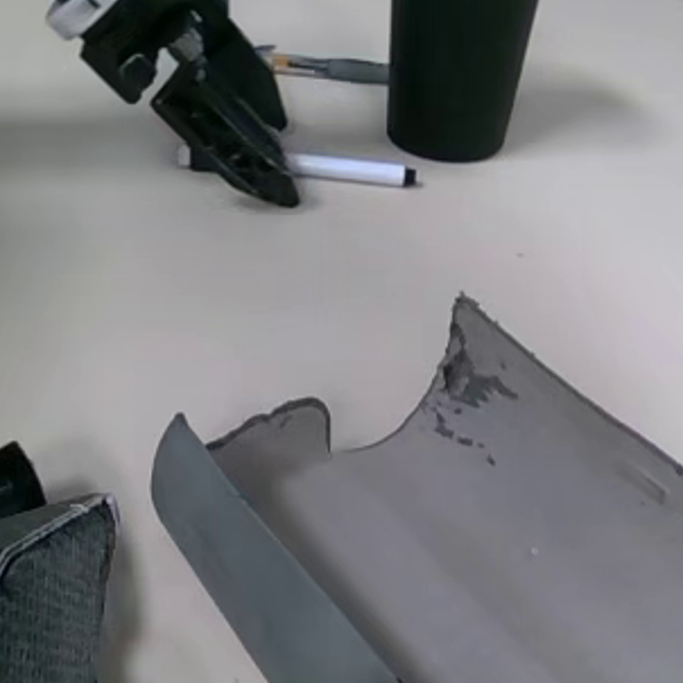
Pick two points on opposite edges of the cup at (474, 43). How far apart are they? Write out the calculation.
Physical span ≈ 6.4 cm
Opposite edges: (389, 40), (527, 45)
Span in the image = √((527 - 389)² + (45 - 40)²) = 138 px
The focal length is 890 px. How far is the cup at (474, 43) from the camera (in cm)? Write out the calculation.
Distance = focal length × physical span / span in the image = 890 × 6.4 / 138 = 41.3 cm
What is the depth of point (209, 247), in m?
0.366
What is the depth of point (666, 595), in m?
0.228
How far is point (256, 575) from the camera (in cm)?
21.4
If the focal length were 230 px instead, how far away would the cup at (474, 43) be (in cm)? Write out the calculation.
Distance = focal length × physical span / span in the image = 230 × 6.4 / 138 = 10.7 cm
